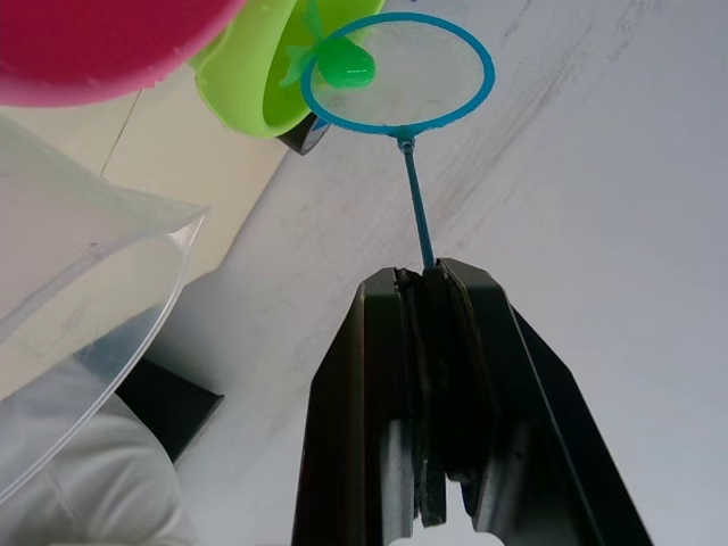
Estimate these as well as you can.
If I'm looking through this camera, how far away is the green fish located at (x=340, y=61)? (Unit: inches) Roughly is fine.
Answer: approx. 7 inches
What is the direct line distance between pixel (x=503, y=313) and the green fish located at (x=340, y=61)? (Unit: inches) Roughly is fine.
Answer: approx. 6 inches
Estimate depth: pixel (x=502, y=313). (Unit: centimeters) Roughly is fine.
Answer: approx. 7 centimeters
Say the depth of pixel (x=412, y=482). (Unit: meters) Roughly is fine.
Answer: approx. 0.06 meters
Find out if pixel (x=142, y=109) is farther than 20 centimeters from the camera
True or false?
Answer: true
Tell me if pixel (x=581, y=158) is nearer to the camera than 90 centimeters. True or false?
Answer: true
